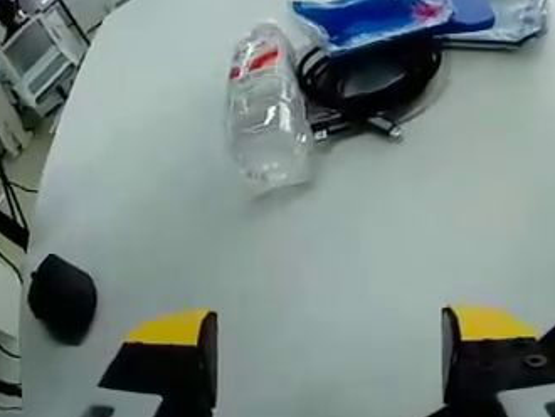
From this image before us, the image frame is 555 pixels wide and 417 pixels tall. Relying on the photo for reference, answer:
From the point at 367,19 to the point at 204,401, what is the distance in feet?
0.957

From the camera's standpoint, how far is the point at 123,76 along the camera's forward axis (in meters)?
0.497

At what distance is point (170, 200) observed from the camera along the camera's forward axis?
0.283 metres

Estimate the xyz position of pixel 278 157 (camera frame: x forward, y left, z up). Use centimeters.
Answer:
(23.0, 0.0, 3.3)

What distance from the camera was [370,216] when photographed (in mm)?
203

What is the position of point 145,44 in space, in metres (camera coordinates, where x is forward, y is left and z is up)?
(0.546, 0.242, 0.275)

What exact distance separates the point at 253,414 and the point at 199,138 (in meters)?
0.232

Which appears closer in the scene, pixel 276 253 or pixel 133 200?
pixel 276 253

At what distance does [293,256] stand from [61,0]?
4010 mm

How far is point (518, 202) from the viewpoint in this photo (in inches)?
6.51

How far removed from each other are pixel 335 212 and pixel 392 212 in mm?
35

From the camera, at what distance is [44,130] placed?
285.0cm

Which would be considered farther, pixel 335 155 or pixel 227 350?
pixel 335 155

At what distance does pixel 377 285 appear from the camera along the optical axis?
7.07 inches

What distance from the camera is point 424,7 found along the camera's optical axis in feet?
0.853

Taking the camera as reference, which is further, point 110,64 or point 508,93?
point 110,64

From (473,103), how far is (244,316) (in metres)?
0.207

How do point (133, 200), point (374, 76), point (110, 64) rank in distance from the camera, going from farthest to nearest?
point (110, 64)
point (133, 200)
point (374, 76)

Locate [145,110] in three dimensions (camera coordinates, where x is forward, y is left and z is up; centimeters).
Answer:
(39.3, 16.1, 11.1)

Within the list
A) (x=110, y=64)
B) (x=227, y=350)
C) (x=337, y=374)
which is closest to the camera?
(x=337, y=374)

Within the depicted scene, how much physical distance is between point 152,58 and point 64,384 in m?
0.454

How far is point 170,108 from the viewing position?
1.209ft

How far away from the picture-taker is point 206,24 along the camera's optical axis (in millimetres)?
481
